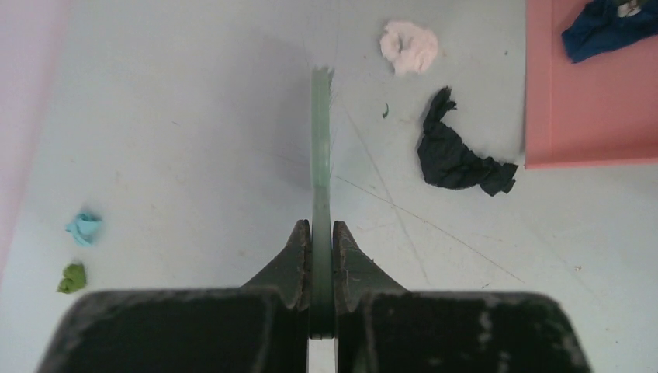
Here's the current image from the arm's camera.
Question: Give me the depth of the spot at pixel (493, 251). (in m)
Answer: 0.256 m from the camera.

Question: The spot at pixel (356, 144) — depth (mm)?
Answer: It's roughly 294 mm from the lens.

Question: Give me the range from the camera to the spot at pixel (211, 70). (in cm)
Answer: Depth: 35.0 cm.

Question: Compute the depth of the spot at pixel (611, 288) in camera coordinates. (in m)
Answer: Its depth is about 0.229 m.

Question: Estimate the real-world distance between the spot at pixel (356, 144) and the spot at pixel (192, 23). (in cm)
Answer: It's about 22.8 cm.

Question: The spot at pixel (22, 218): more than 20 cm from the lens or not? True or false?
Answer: true

